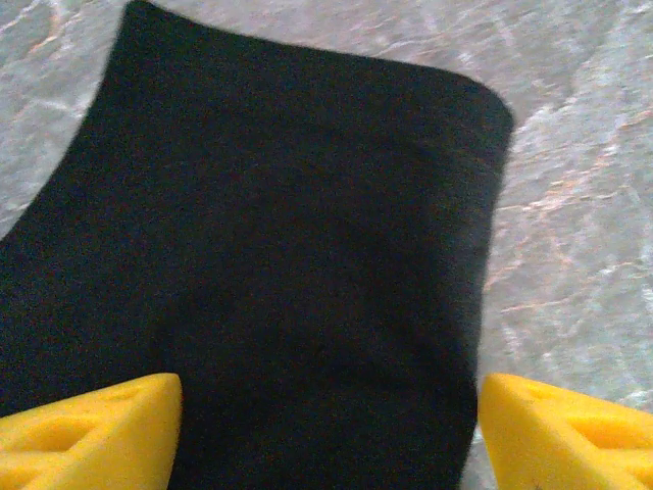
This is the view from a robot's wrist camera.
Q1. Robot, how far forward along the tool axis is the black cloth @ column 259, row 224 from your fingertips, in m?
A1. About 0.031 m.

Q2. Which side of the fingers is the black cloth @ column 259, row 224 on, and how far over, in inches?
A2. Left: 0.8 in.

